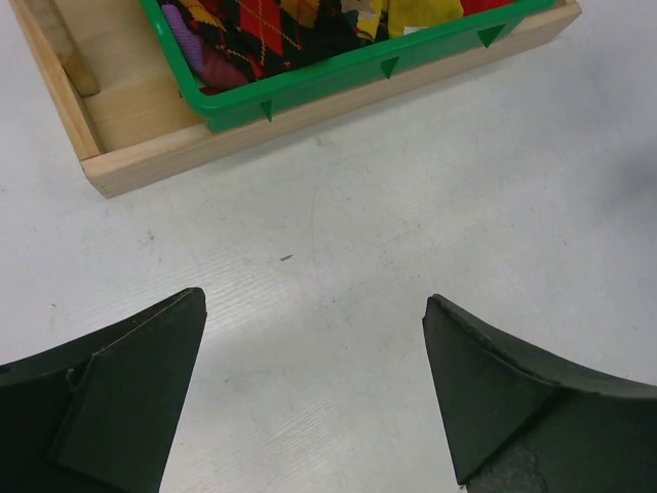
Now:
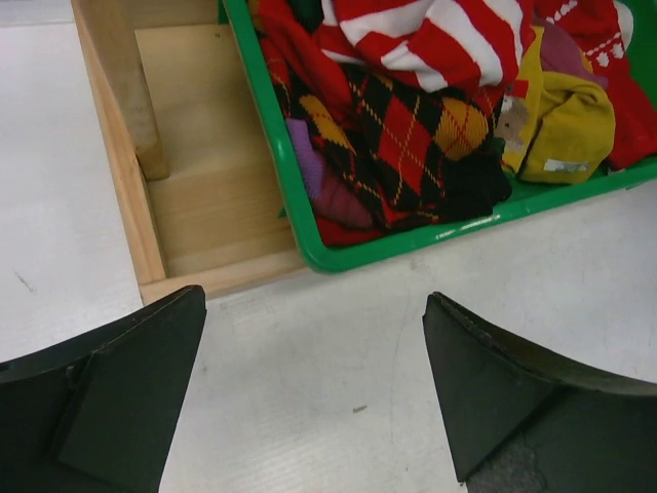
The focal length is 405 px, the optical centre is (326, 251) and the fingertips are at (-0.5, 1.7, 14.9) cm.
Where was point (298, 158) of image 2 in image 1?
[175, 35]
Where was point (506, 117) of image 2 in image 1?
out of view
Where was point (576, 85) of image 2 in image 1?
out of view
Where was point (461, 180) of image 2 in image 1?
[321, 43]
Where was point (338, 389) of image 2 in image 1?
[265, 244]
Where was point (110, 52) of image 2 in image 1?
out of view
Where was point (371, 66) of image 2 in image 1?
out of view
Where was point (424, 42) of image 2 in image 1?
out of view
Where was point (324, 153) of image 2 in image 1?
[201, 34]
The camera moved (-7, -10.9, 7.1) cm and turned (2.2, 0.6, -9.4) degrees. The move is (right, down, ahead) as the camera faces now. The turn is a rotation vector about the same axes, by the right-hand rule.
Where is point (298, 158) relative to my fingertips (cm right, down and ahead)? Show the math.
Match in image 1: (175, 35)
Lens distortion: small
Corrected for the turn = (175, 35) rotated by (-2.2, -0.6, 9.4) degrees = (209, 32)
Parallax in y = 32 − 158 = -126 px
Pixels from centre = 32 − 251 = -219 px
Depth = (focal length × move down − pixels from centre × move ahead) / parallax = (405 × (-10.9) − (-219) × 7.1) / (-126) = (-4414.5 − (-1554.9)) / (-126) = -2859.6 / (-126) = 22.7 cm
Right of the camera = (x − centre x) × depth / focal length = (298 − 326) × 22.7 / 405 = -1.6 cm
Down from the camera = (y − centre y) × depth / focal length = (158 − 251) × 22.7 / 405 = -5.2 cm
Offset = (right, down, depth) − fingertips = (-1.6, -5.2, 22.7) − (-0.5, 1.7, 14.9) = (-1.1, -6.9, 7.8) cm
Between the fingers? no
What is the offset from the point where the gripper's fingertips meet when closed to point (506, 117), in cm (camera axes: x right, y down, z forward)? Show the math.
Match in image 1: out of view, so can't triangulate
Depth by eye ≈ 28.5 cm
Right of the camera ≈ 12.8 cm
Down from the camera ≈ -9.5 cm
Offset = (right, down, depth) − fingertips = (12.8, -9.5, 28.5) − (-0.5, 1.7, 14.9) = (13.3, -11.2, 13.6) cm
Between the fingers? no
